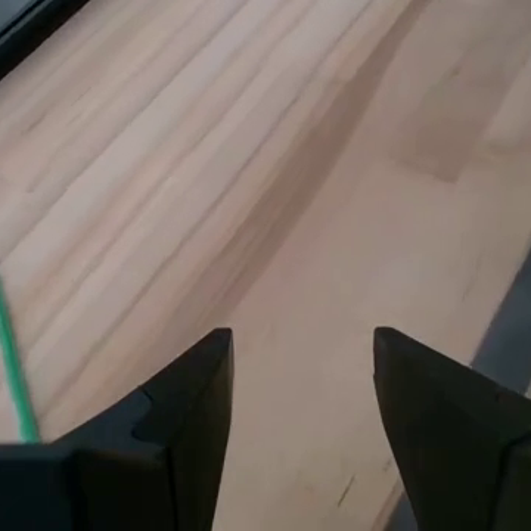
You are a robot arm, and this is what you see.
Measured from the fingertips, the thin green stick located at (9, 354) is 20.6 centimetres away.
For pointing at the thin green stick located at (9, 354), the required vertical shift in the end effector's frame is down.
